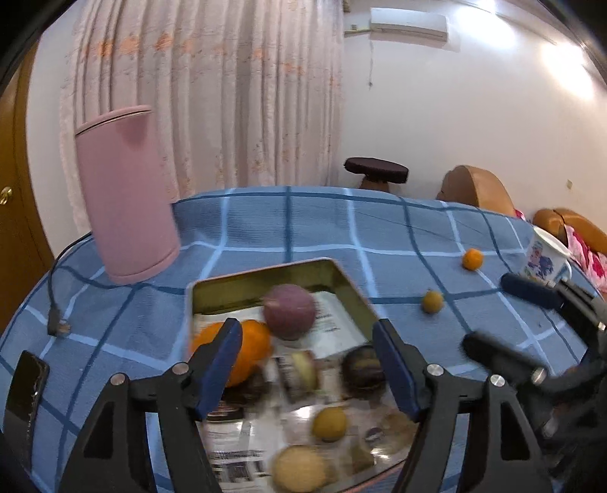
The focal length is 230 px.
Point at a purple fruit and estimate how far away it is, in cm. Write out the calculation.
Location: (290, 311)
Opposite edges: (289, 283), (289, 340)
Span in the image = 340 − 283 = 57 px
Physical span ≈ 5.0 cm
Distance from the camera = focal length × physical span ÷ span in the image = 230 × 5.0 ÷ 57 = 20.2 cm
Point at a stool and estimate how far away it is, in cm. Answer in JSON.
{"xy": [375, 173], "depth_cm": 189.2}
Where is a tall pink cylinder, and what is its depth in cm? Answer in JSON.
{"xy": [126, 197], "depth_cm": 21.4}
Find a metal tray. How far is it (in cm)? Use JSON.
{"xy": [352, 288], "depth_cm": 21.1}
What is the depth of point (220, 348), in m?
0.088
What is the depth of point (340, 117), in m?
2.159
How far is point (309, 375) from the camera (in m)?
0.148
